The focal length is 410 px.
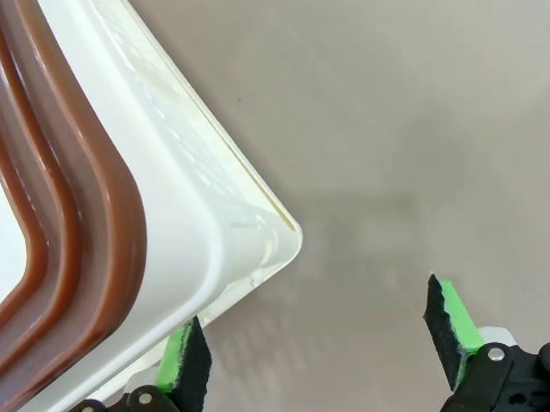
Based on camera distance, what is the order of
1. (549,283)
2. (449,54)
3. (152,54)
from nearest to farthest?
(549,283) < (449,54) < (152,54)

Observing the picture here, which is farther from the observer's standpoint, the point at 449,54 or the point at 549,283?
the point at 449,54

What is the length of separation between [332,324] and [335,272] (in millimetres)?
32

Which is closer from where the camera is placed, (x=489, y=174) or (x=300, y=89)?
(x=489, y=174)

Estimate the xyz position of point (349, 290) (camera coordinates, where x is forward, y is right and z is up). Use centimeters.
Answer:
(24.0, 4.4, -5.1)

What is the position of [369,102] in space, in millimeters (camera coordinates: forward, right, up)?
(246, 59, 65)

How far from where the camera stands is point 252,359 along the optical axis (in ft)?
0.816

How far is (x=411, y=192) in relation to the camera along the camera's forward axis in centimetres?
23.7

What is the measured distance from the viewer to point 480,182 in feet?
0.752

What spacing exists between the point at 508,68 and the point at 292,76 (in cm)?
14.5

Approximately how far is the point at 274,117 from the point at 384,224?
0.096 m

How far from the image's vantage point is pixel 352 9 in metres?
0.252

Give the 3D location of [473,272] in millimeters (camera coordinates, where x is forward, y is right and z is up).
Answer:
(227, 120, -41)

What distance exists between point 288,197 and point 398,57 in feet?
0.379

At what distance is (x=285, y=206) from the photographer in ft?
0.823

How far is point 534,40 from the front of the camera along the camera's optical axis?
22.6 cm

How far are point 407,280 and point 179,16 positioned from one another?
0.790 ft

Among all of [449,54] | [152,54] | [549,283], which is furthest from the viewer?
[152,54]

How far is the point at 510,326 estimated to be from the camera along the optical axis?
0.718 ft

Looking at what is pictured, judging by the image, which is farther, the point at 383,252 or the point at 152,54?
the point at 152,54

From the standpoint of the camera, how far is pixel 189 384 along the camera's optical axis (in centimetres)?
11.9

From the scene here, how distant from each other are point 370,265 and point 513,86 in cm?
15.0

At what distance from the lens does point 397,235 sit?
0.237 m
